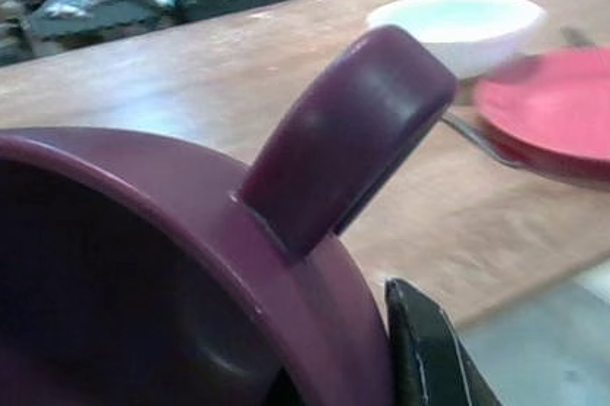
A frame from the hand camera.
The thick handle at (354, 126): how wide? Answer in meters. 0.014 meters
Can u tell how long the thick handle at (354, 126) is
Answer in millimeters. 29 millimeters
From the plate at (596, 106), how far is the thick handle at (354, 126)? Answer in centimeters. 44.4 centimeters
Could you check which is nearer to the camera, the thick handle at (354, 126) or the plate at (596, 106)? the thick handle
